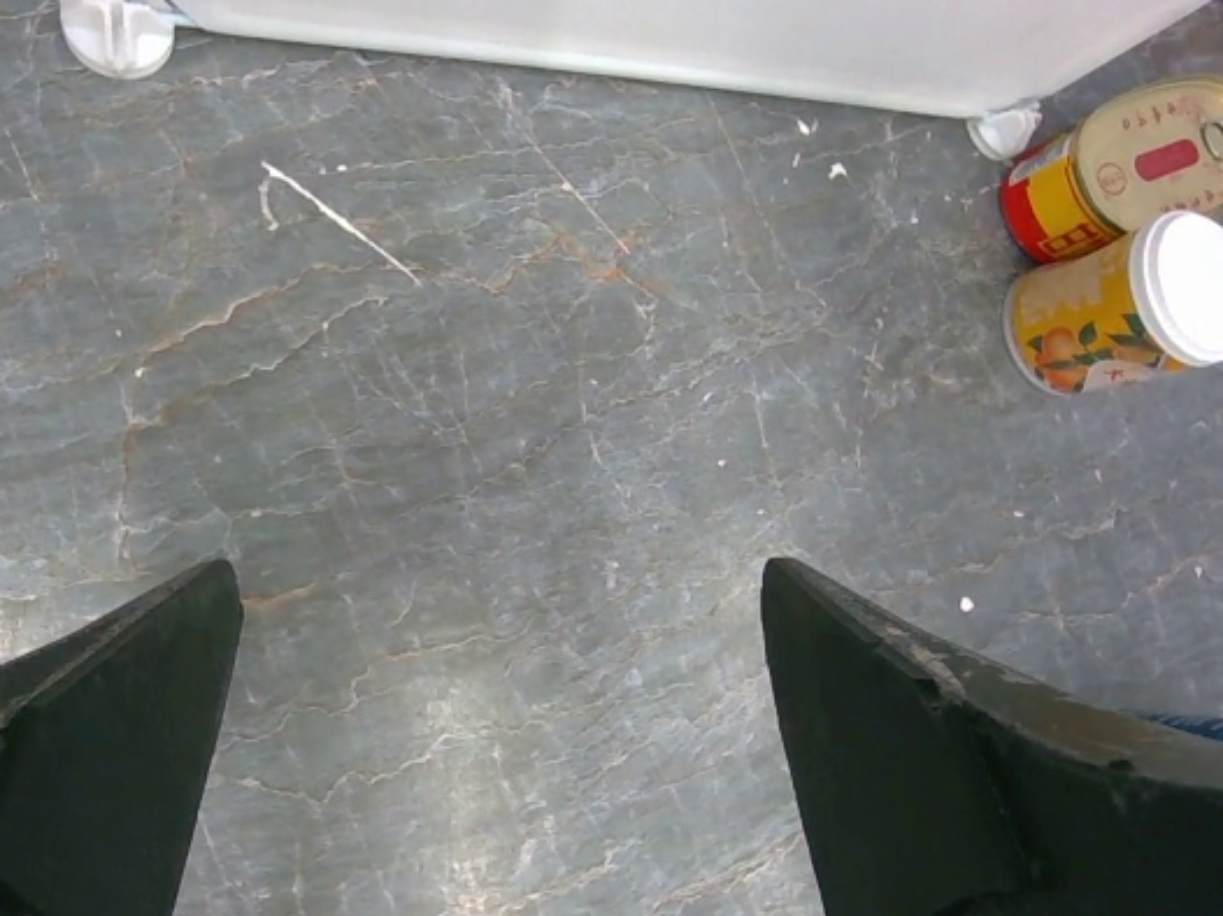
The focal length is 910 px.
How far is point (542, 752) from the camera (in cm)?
32.1
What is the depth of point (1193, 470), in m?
0.465
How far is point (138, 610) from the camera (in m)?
0.119
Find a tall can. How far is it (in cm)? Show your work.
Position in the image: (1133, 312)
Opposite edges: (1111, 246), (1143, 379)
Span in the image = sqrt((1143 - 1111)**2 + (379 - 246)**2) = 137 px
True span ~ 6.1 cm
Distance = focal length * true span / span in the image = 910 * 6.1 / 137 = 40.5 cm
